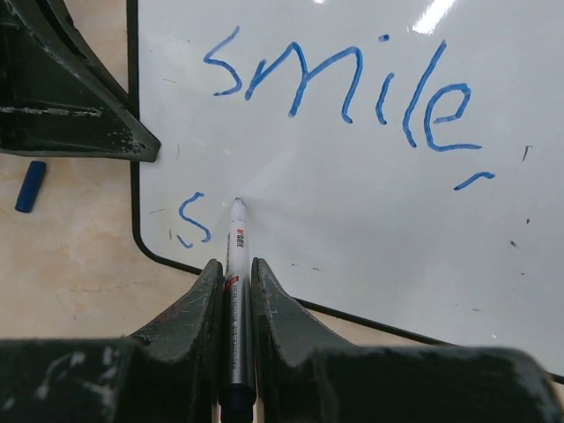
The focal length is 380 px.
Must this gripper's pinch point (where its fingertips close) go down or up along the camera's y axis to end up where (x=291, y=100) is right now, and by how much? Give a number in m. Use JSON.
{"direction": "up", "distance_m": 0.076}

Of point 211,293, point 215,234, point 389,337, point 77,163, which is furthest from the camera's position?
point 77,163

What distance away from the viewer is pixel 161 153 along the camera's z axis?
8.56 inches

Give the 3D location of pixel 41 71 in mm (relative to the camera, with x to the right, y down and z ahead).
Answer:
(-118, -69, 177)

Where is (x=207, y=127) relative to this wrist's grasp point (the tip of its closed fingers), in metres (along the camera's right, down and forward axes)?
(-0.024, -0.067, 0.053)

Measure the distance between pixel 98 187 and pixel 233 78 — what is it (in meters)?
0.169

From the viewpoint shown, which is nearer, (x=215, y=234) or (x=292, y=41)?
(x=292, y=41)

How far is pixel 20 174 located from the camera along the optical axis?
0.291 meters

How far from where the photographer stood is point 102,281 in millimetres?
265

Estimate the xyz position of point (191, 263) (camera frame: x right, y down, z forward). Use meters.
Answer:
(-0.063, 0.036, 0.259)

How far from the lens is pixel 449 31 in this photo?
0.160 metres

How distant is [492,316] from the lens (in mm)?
225

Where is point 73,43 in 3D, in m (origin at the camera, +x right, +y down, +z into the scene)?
(-0.108, -0.087, 0.188)

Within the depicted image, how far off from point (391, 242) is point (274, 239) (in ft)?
0.220

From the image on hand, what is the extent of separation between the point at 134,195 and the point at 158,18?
0.111m

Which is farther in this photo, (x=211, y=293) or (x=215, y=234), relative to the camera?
(x=215, y=234)

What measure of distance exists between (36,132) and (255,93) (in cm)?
11.9

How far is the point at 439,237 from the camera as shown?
0.210m

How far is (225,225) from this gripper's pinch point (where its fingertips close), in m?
0.091

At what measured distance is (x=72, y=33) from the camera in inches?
7.49

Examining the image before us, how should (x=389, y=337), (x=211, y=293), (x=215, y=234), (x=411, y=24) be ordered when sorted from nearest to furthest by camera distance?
(x=211, y=293) < (x=411, y=24) < (x=215, y=234) < (x=389, y=337)

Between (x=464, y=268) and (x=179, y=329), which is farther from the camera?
(x=464, y=268)

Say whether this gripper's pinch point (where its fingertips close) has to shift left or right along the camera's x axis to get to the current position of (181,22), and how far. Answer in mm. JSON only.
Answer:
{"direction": "left", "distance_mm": 29}

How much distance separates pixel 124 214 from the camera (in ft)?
0.935

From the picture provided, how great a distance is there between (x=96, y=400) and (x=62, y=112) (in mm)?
197

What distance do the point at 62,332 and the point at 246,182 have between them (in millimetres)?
169

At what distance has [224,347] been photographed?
10.3 cm
